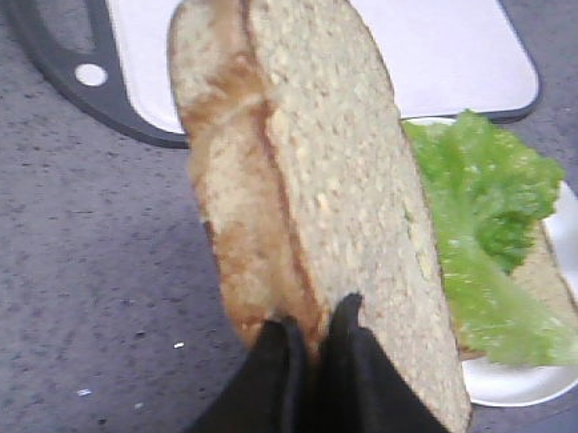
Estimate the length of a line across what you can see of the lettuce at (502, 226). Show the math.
Real span: about 14.9 cm
Edges: (474, 113), (537, 364)
Apparent span = sqrt((537 - 474)^2 + (364 - 113)^2) = 259 px
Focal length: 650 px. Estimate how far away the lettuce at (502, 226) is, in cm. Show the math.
Depth = focal length * real span / apparent span = 650 * 14.9 / 259 = 37.4 cm
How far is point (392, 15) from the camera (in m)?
0.483
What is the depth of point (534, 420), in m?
0.356
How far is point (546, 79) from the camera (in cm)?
51.3
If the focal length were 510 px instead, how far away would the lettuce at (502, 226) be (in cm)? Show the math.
Depth = focal length * real span / apparent span = 510 * 14.9 / 259 = 29.3 cm
